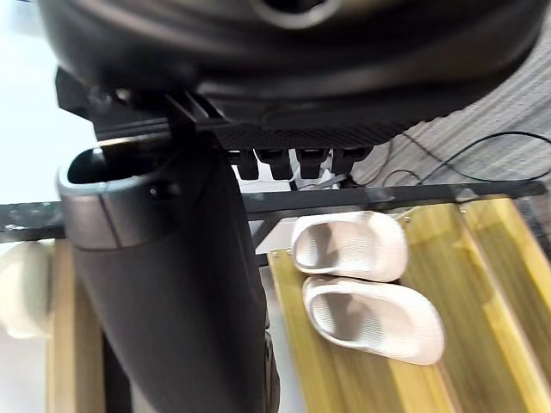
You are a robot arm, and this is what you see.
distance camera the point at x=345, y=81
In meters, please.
0.046 meters
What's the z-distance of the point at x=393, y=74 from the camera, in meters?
0.045 meters
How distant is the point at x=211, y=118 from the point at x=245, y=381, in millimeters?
64 millimeters
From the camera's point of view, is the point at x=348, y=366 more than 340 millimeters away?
Yes
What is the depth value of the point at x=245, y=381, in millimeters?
64 millimeters
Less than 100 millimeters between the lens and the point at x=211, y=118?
Yes
